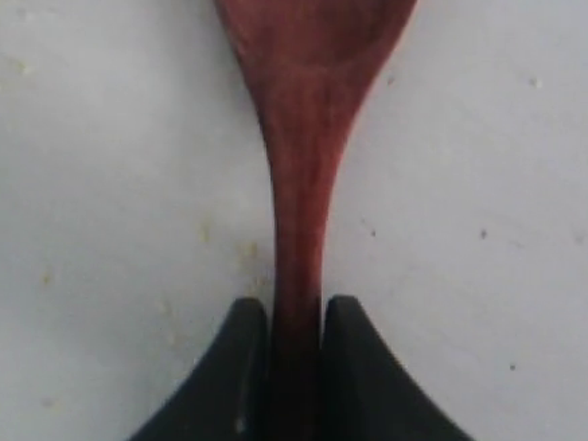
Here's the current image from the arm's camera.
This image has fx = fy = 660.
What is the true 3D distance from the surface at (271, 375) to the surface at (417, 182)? 4.9 centimeters.
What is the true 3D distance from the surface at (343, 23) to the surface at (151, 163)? 4.9 centimeters.
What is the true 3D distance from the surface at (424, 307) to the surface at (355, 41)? 5.6 centimeters.
